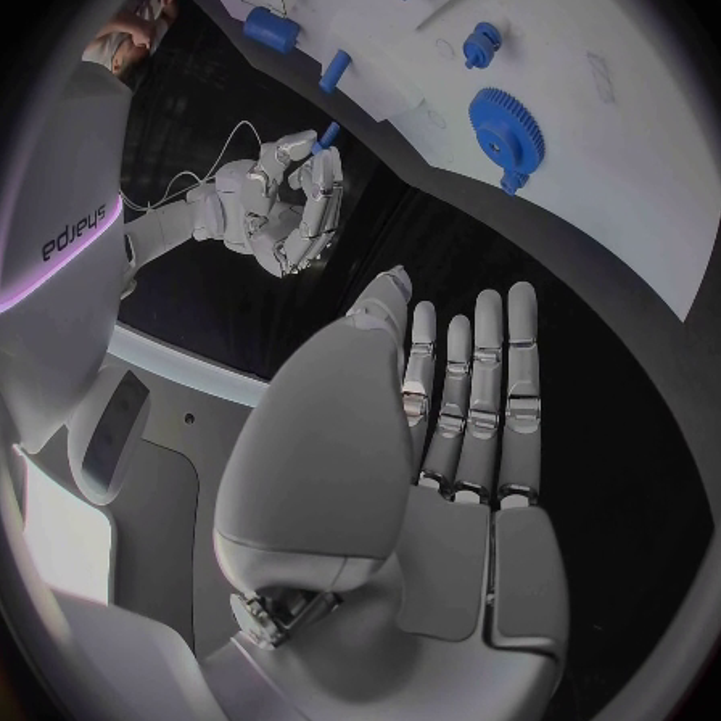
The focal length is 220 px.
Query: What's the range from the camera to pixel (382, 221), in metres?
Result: About 1.051 m
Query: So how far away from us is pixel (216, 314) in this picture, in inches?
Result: About 43.2 in
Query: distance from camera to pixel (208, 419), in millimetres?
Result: About 1093 mm
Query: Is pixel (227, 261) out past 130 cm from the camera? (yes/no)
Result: No
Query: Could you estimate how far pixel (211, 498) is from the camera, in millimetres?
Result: About 916 mm
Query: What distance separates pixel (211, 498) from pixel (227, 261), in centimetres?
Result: About 98.7 cm
